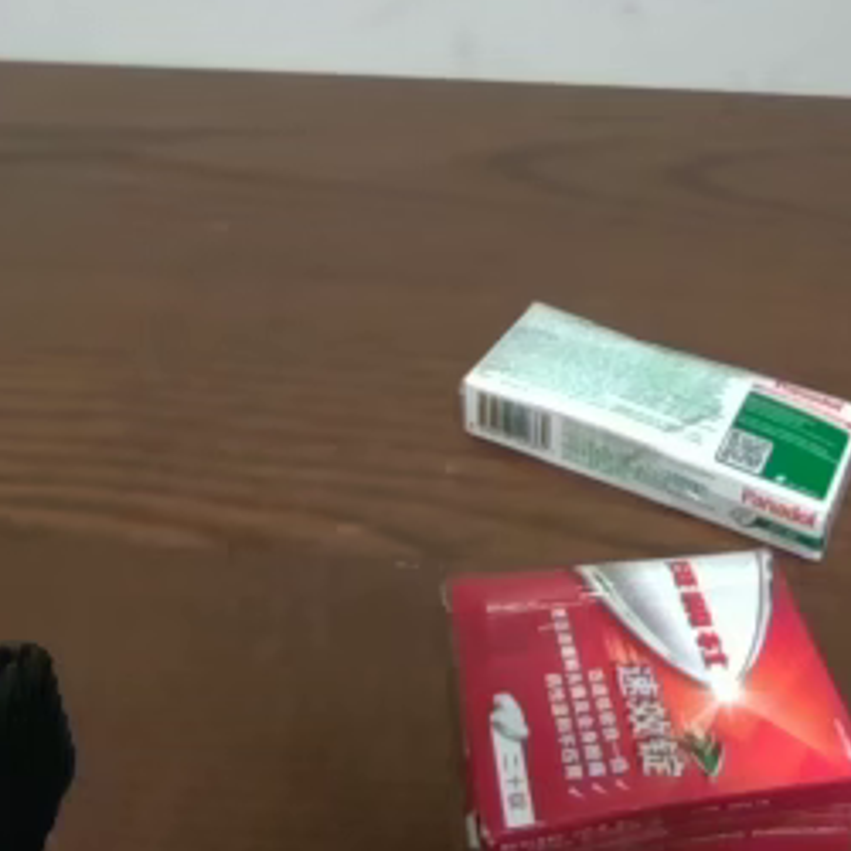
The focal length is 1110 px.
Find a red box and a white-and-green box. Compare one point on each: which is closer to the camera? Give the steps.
Red box: pixel (665, 753), depth ≈ 23.3 cm
White-and-green box: pixel (685, 430), depth ≈ 33.1 cm
Compare the depths: 23.3 < 33.1
Answer: red box
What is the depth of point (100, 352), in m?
0.399
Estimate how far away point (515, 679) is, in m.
0.246
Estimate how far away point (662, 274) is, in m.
0.456
